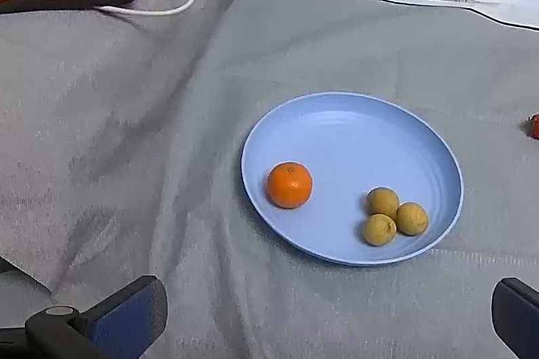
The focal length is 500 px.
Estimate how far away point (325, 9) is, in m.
0.645
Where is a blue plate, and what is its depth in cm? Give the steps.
Location: (356, 143)
Edge pixels: (244, 143), (458, 214)
Size in the image = sqrt((458 - 244)**2 + (214 - 143)**2) = 225 px
Physical size ~ 19.7 cm
Distance = focal length * physical size / size in the image = 500 * 19.7 / 225 = 43.8 cm
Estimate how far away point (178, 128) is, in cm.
46.0
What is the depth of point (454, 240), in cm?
42.8
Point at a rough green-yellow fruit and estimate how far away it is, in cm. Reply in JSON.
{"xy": [412, 219], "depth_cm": 41.0}
